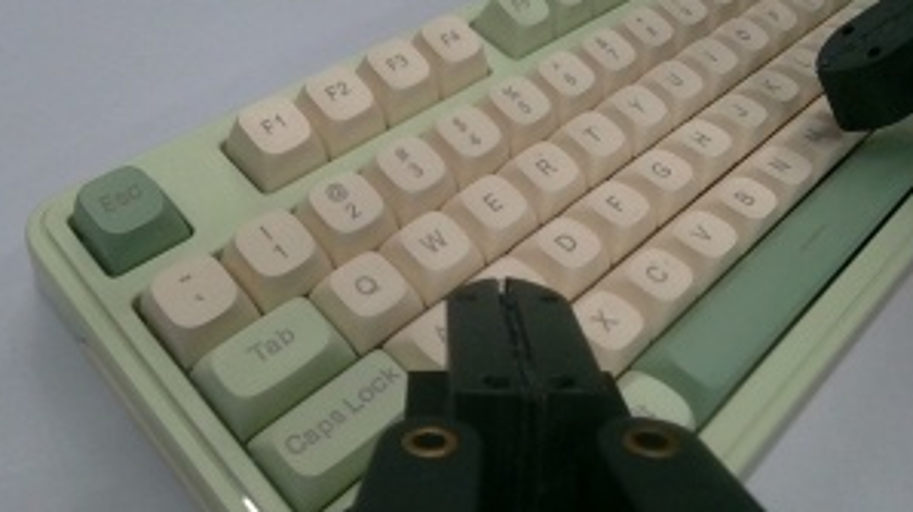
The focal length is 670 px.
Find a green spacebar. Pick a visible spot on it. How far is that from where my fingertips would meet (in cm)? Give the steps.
Where the fingertips would meet: at (489, 342), depth ≈ 11.4 cm
Green spacebar: at (709, 351), depth ≈ 14.1 cm
Forward = object depth − fingertip depth = 14.1 − 11.4 = 2.7 cm
Right of the fingertips ≈ 4.9 cm
Down from the fingertips ≈ 0.4 cm
Distance = √(forward² + right² + down²) = √(2.7² + 4.9² + 0.4²) = 5.6 cm
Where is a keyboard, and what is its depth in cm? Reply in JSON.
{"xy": [583, 142], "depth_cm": 17.0}
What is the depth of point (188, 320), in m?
0.127
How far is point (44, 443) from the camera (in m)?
0.146
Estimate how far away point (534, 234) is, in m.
0.156
